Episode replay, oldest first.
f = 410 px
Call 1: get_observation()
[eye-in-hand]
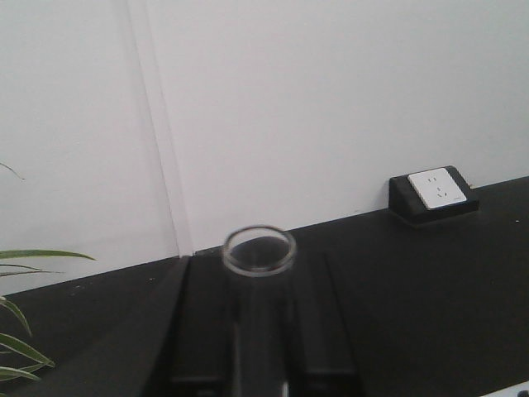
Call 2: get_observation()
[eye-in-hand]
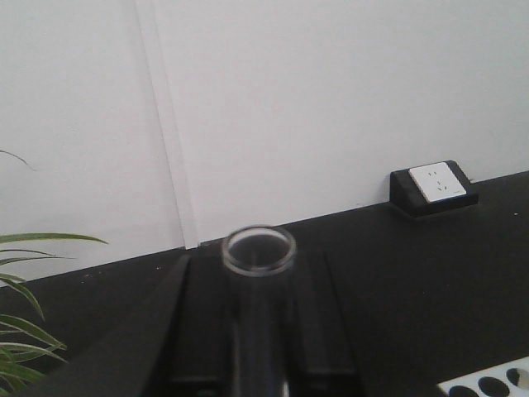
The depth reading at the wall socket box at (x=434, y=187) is 832 mm.
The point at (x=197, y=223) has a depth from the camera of 797 mm.
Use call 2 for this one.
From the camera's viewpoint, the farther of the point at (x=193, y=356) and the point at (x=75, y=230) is the point at (x=75, y=230).
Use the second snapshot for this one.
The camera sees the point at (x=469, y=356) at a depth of 491 mm.
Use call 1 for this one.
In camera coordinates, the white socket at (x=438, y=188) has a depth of 824 mm.
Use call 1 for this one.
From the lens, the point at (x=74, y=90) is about 641 mm away.
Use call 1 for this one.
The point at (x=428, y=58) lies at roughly 786 mm from the camera.
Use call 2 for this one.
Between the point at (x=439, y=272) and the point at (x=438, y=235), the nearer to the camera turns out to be the point at (x=439, y=272).
